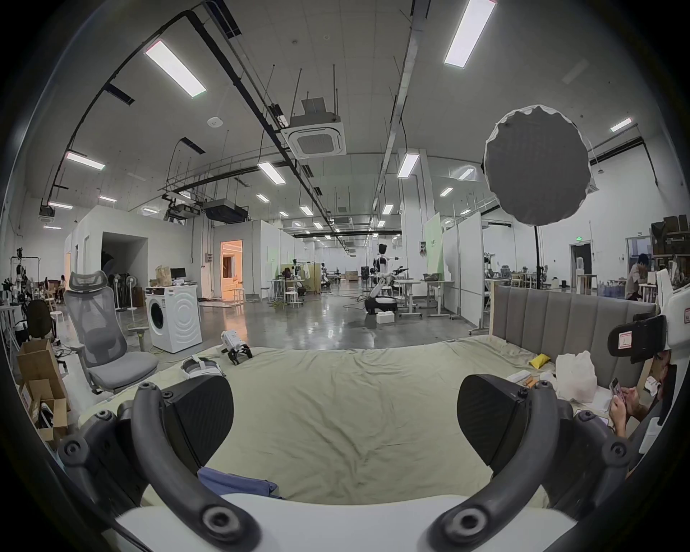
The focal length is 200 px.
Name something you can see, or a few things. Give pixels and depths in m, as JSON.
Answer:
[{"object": "sheet", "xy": [335, 403], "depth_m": 0.662}]

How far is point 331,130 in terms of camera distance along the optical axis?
2.802m

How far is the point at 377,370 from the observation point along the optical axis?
92.1 centimetres

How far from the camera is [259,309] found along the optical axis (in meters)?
5.443

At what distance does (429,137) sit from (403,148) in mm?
1012

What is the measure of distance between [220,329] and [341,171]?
684.8 cm

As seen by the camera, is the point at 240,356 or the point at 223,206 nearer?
the point at 240,356

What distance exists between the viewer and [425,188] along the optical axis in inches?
239.77

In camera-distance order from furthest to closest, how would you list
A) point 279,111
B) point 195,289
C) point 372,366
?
point 279,111
point 195,289
point 372,366

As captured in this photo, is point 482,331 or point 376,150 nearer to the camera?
point 482,331

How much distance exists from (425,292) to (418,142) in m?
4.832

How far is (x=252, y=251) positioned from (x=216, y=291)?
2.145 meters

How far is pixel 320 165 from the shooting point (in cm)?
695.4

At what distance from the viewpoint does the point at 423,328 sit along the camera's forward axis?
3166mm

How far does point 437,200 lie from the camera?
296.99 inches

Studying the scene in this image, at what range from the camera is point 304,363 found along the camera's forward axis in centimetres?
102.2

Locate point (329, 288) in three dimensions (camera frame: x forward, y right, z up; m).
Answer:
(7.578, -0.608, -0.434)

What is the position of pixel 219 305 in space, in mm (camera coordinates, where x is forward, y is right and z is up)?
(5643, -3996, -929)
